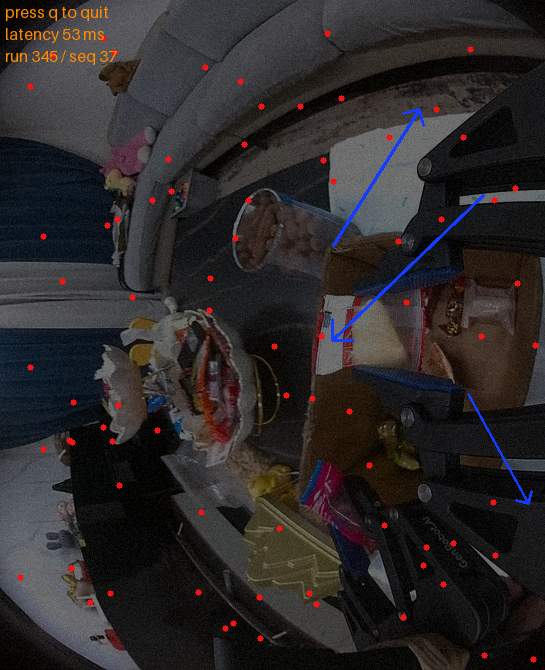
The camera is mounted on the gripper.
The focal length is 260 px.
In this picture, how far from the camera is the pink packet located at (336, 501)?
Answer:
14.3 cm
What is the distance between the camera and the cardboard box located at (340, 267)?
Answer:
19.4 cm
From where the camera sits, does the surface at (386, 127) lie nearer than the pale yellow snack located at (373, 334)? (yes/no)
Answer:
no
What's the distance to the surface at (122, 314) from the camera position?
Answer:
200.6 cm
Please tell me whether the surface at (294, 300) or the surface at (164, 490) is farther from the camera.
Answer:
the surface at (164, 490)
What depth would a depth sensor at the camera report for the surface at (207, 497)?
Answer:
40.0 cm
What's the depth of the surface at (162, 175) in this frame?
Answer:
126.2 cm
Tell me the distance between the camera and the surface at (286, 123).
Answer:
96.6 cm
